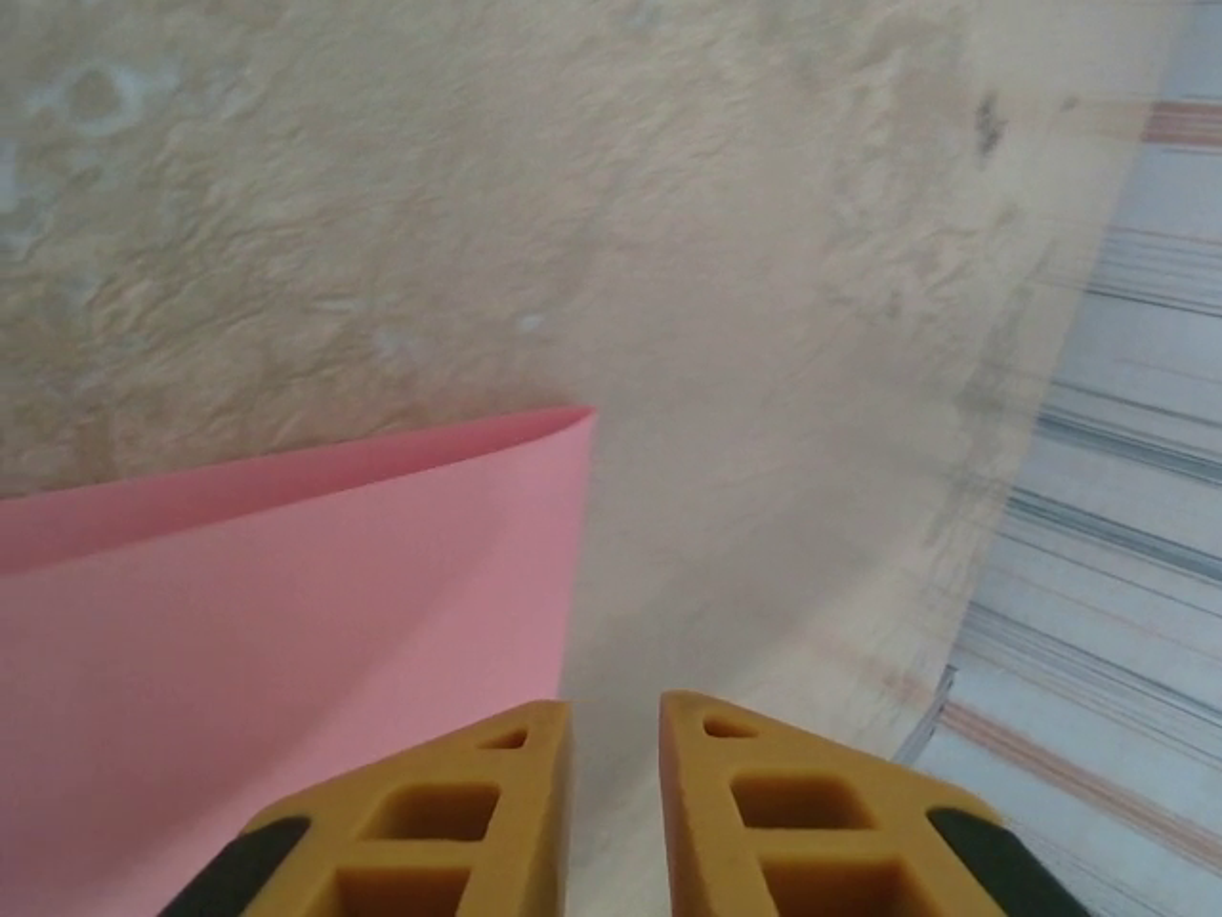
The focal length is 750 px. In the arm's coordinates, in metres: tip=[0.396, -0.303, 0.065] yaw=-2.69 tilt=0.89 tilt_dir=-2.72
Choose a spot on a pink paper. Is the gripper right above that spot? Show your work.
Pink paper: pixel (226, 635)
Where the gripper would land: (407, 594)
Error right in the image ≈ -0.027 m
Error up in the image ≈ 0.009 m, ignoring height (the point only appears below the landing spot because of the viewpoint)
Image right, in the arm's axes = (cos(yaw), sin(yaw)) = (cos(-2.69), sin(-2.69)) = (-0.900, -0.436)
Image up, in the arm's axes = (-sin(yaw), cos(yaw)) = (0.436, -0.900)
Move = error right · image right + error up · image up = -0.027 · (-0.900, -0.436) + 0.009 · (0.436, -0.900) = (0.028, 0.004) m
Goal = tip + move = (0.396, -0.303) + (0.028, 0.004) = (0.424, -0.299) m
Length of the move = √(0.028² + 0.004²) = 0.028 m
Lined up (within 0.02 m)? 0.028 ≥ 0.02, so no
